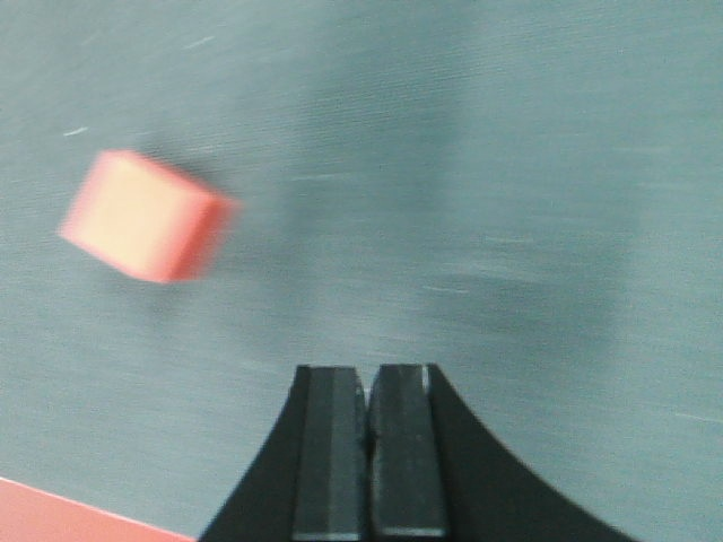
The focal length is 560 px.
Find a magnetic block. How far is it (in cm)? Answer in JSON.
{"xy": [148, 218], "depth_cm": 19.1}
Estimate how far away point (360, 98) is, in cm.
21.8
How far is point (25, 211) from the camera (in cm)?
23.5
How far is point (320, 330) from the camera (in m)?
0.216
